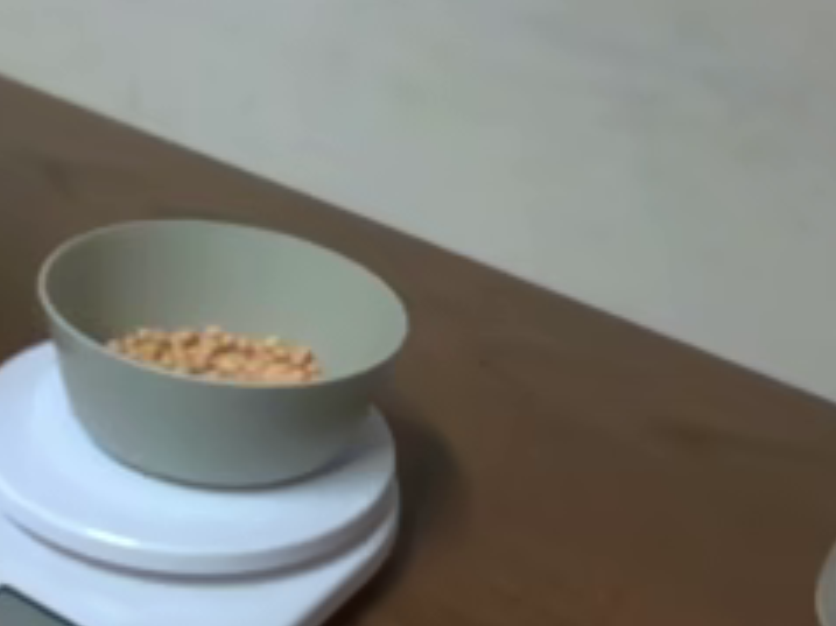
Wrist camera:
Would the centre of the photo get closer to the scale @ (x=26, y=603) if the scale @ (x=26, y=603) were nudged slightly rightward?

Yes.

To push the bowl @ (x=155, y=274) off the farther of the photo's left and right edges, which side of it do I poke, left or right?

Left.

